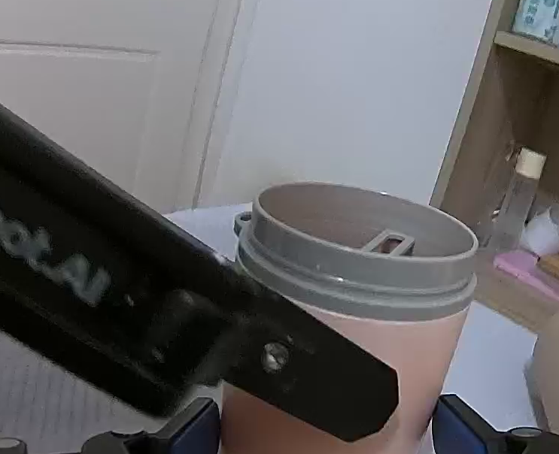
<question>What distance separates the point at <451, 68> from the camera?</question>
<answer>~107.6 cm</answer>
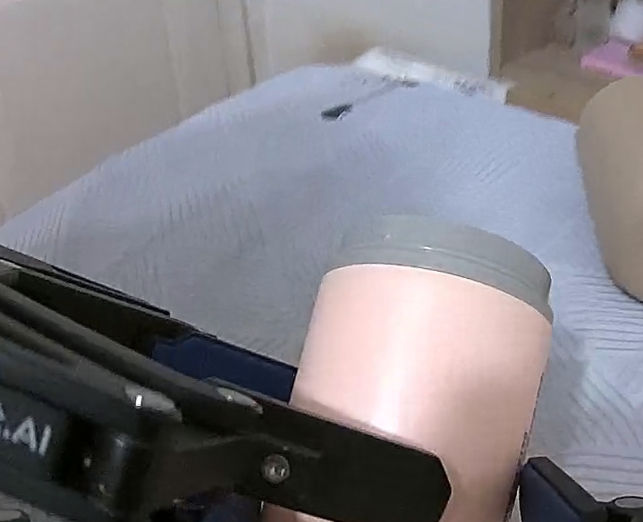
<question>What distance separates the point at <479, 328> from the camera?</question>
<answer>~12.1 cm</answer>
